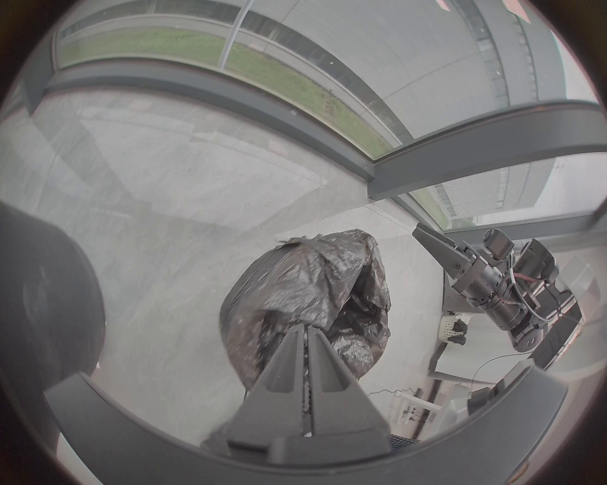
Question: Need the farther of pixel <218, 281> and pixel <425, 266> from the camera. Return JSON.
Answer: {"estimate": "pixel <425, 266>"}

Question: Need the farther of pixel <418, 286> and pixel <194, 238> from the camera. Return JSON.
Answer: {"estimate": "pixel <418, 286>"}

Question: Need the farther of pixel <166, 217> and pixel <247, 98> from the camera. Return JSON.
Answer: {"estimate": "pixel <247, 98>"}

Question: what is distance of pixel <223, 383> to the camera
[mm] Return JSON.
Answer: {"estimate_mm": 295}

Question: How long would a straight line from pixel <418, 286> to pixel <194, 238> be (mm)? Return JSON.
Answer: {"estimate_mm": 1365}

